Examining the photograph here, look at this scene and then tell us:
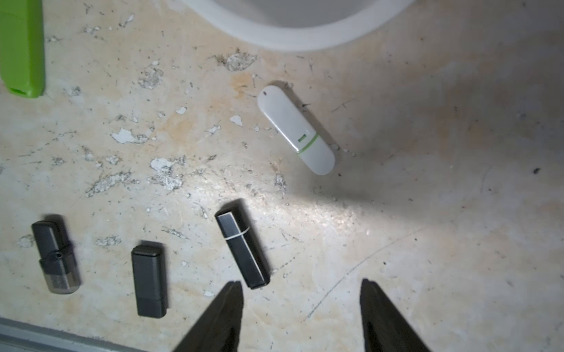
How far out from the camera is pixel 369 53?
122mm

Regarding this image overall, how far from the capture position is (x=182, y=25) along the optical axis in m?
0.13

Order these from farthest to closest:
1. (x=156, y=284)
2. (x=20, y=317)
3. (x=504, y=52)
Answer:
(x=20, y=317), (x=156, y=284), (x=504, y=52)

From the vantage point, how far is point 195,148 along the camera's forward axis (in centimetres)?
14.8

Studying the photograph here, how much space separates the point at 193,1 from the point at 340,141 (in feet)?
0.32

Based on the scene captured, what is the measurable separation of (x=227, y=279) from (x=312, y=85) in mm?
139

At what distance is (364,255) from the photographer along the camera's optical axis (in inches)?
6.12

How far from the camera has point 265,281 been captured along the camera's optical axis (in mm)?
160

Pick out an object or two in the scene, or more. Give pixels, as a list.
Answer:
- green band [308,144]

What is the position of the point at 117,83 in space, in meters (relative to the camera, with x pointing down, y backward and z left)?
(-0.053, -0.142, 0.100)

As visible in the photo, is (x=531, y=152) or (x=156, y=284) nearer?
(x=531, y=152)

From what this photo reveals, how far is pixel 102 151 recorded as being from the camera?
15.5cm

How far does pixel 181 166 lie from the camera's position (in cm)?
15.2

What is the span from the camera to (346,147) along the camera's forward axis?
137 mm

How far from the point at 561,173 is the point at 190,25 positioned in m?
0.23

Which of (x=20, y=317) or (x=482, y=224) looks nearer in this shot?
(x=482, y=224)

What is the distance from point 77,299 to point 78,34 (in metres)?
0.18

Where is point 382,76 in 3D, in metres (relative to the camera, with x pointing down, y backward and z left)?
(-0.052, -0.124, -0.056)
